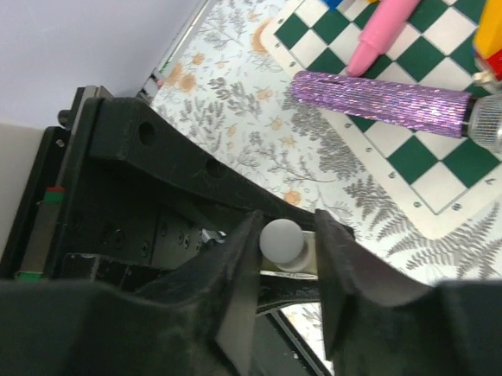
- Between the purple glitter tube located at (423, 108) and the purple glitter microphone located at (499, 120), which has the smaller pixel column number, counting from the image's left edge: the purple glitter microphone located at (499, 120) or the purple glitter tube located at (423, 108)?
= the purple glitter tube
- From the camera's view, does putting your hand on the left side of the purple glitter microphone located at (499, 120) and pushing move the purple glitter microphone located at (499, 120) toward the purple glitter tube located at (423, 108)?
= no
